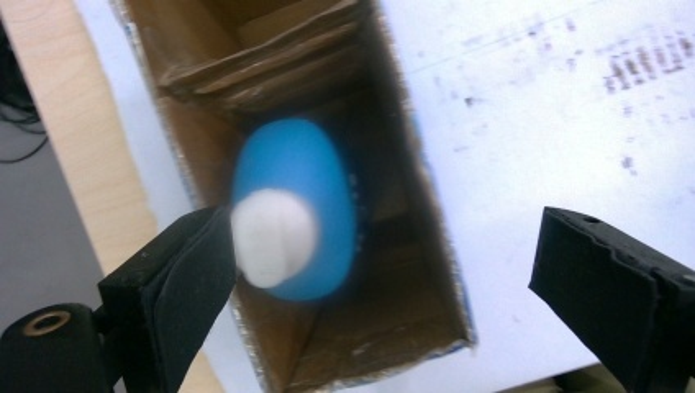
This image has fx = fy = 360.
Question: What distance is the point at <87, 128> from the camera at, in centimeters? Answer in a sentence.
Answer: Seen from the camera, the point at <87, 128> lies at a depth of 34.9 centimeters.

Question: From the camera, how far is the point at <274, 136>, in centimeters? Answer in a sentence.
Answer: Along the camera's viewing axis, the point at <274, 136> is 16.0 centimeters out.

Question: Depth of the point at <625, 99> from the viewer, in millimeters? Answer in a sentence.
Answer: Measured from the camera, the point at <625, 99> is 297 millimeters away.

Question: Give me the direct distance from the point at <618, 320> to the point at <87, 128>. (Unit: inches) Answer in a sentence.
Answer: The 3D distance between the point at <618, 320> and the point at <87, 128> comes to 16.9 inches.

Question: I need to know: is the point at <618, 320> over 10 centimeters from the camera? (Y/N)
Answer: N

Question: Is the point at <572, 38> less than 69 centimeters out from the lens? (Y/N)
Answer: Y

